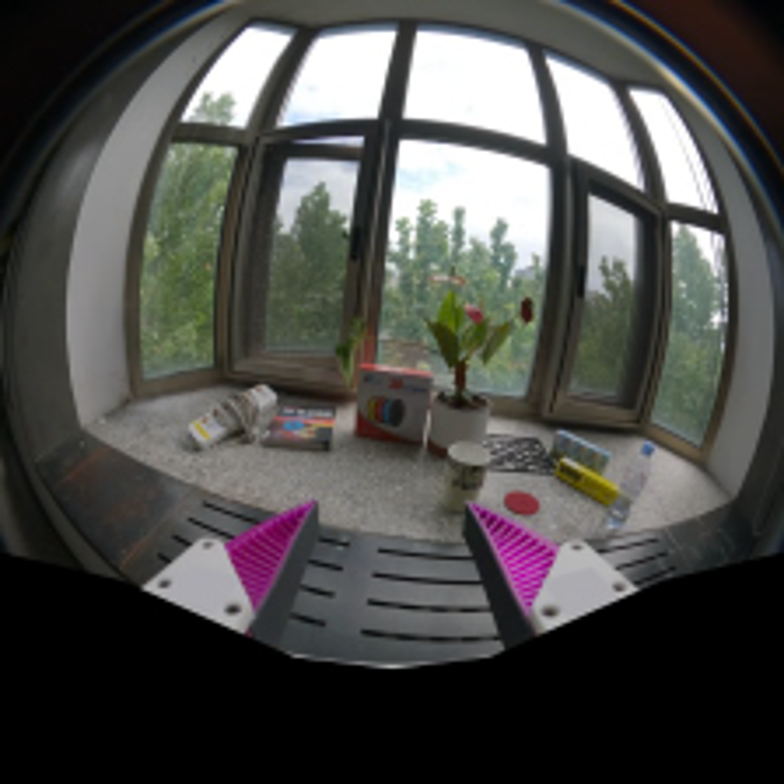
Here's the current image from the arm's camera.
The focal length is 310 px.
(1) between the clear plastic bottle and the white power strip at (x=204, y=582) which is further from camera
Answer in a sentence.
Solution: The clear plastic bottle is more distant.
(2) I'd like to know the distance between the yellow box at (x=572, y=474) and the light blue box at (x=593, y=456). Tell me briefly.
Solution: approx 4.3 in
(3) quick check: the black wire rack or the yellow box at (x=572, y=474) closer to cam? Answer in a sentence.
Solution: The yellow box is closer to the camera.
